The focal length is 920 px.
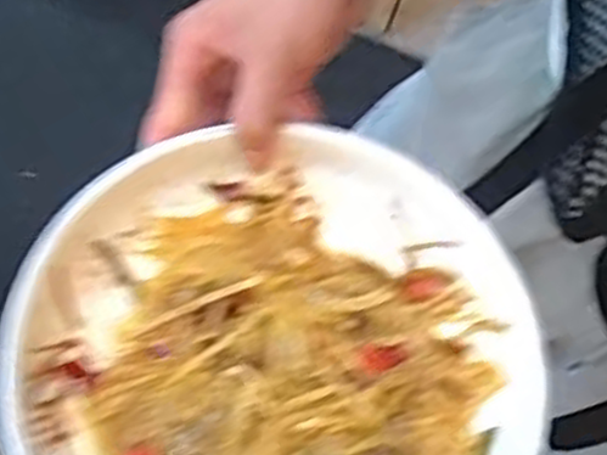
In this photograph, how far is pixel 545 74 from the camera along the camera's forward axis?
0.579 meters

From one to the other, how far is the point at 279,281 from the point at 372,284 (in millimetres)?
49

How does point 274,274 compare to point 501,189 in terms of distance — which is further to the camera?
point 501,189

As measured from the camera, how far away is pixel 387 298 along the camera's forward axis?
0.488 meters

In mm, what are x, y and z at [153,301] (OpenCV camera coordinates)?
(-80, 39, 480)

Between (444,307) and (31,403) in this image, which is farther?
(444,307)

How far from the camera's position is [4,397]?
436 millimetres

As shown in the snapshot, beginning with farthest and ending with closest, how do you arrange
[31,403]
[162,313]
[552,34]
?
[552,34] → [162,313] → [31,403]

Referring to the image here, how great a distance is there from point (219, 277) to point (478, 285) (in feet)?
0.434

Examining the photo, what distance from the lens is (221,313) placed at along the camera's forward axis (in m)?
0.476

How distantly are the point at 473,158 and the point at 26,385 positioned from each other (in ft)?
1.139

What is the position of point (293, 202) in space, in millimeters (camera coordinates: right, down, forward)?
(-6, -13, 502)

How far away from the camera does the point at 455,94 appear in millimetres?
635

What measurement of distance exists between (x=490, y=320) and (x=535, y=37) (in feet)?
0.659

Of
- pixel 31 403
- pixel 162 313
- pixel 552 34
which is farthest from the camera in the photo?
pixel 552 34

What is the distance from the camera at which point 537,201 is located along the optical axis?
60.3cm

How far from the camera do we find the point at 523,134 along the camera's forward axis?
1.962 feet

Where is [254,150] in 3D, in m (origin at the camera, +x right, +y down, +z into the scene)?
(-0.025, -0.039, 0.464)

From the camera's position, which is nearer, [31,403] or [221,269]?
[31,403]

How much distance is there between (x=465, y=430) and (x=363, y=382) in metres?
0.054

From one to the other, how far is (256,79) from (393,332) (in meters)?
0.148

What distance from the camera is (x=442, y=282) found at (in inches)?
19.08

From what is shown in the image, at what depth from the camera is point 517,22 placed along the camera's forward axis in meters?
0.594
